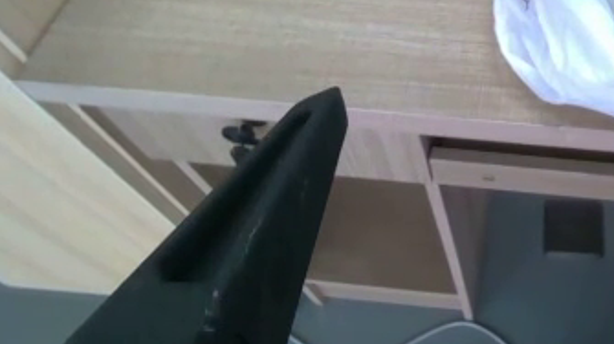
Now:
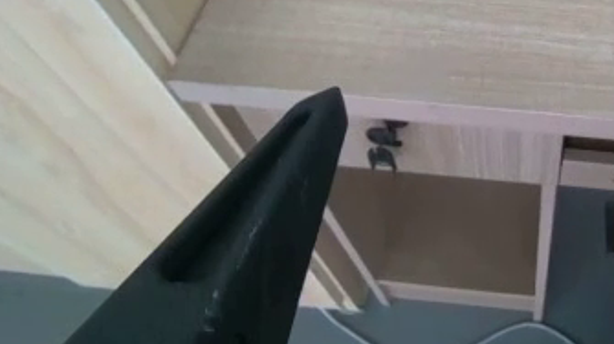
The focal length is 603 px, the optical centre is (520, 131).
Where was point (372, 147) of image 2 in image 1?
[234, 146]
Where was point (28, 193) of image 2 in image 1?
out of view
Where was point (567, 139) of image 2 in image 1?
[430, 139]
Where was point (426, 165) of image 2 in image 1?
hidden
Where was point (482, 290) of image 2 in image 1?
[408, 289]
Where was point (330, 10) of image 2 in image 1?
[189, 10]
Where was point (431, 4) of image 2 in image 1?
[290, 4]
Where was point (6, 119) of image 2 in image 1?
out of view
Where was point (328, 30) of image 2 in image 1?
[183, 30]
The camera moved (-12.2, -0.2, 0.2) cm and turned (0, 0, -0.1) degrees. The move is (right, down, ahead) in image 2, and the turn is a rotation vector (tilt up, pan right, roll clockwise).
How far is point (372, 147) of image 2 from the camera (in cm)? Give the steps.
Same point in image 1: (234, 146)
Lens distortion: small
With the camera's turn undone = (234, 146) rotated by (0, 0, 0.1) degrees = (234, 146)
Disparity in x = 234 - 372 = -138 px
Pixels from centre = 234 - 520 = -286 px
Depth = (focal length × move right - pixels from centre × move ahead) / disparity = (603 × (-12.2) - (-286) × 0.2) / (-138) = (-7356.6 - (-57.2)) / (-138) = -7299.4 / (-138) = 52.9 cm
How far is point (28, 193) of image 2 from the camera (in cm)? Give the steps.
Same point in image 1: out of view, so can't triangulate
Estimated depth ≈ 70.5 cm
